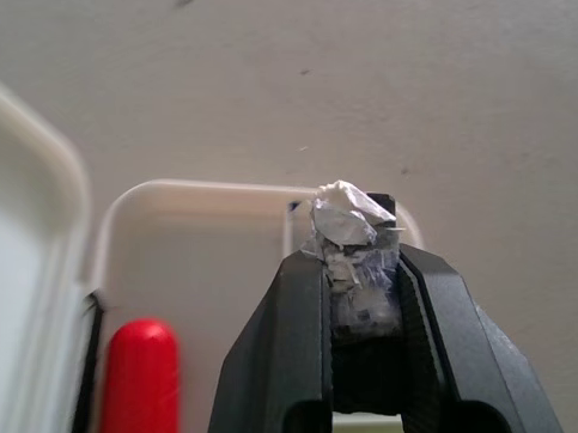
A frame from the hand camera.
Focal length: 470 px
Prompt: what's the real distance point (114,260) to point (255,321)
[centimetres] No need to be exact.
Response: About 8 centimetres, straight-line.

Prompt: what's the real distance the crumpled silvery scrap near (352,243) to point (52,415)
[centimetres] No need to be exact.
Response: About 9 centimetres, straight-line.

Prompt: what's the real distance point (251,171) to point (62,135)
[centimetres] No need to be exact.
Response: About 6 centimetres, straight-line.

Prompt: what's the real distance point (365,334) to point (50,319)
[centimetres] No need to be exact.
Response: About 9 centimetres, straight-line.

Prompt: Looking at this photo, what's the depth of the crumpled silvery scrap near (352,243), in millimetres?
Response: The depth is 85 millimetres.

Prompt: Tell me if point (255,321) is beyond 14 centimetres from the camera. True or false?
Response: False.

